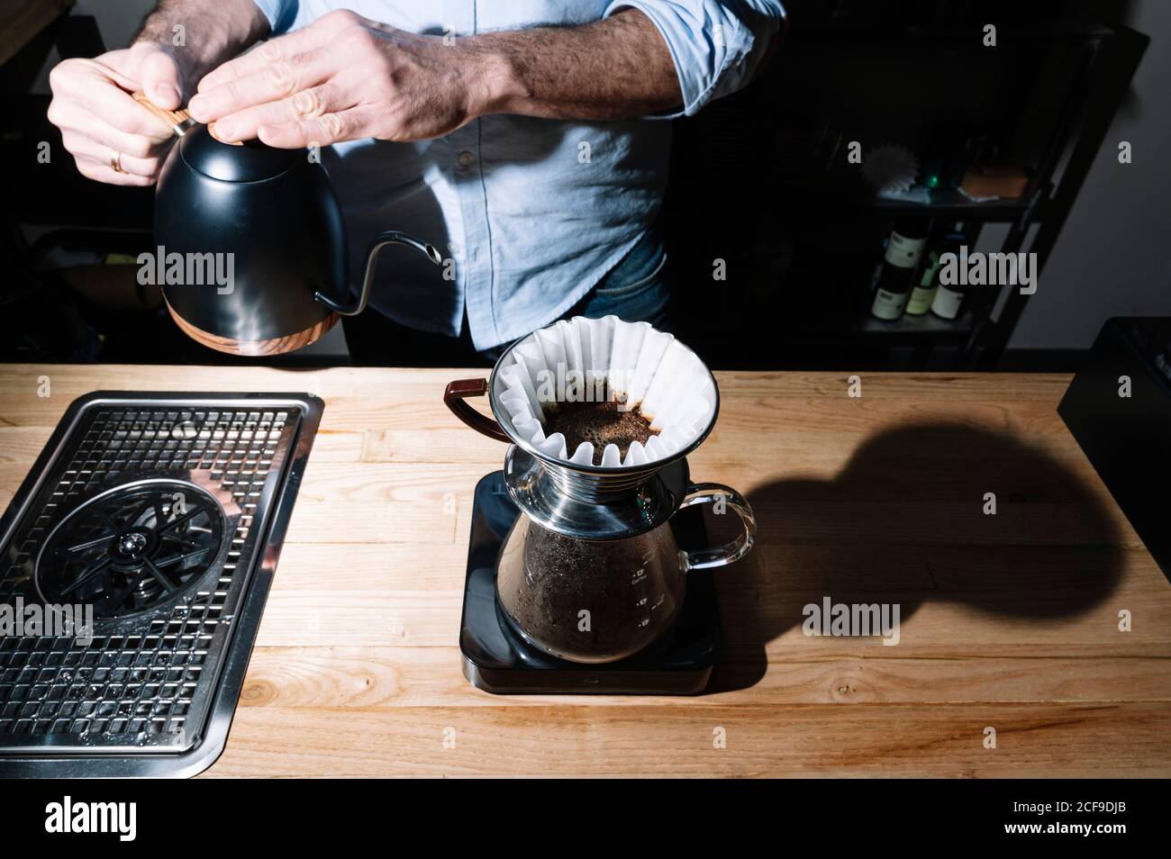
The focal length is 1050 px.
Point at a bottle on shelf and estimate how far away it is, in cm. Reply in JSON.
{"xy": [900, 268], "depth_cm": 149.8}
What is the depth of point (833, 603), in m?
0.660
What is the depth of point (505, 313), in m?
0.913
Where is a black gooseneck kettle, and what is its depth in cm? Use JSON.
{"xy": [254, 242], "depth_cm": 56.1}
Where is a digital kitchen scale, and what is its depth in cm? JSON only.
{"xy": [560, 675], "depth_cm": 59.0}
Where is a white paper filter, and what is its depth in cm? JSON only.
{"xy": [601, 379], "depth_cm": 57.1}
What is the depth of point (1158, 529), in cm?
69.7
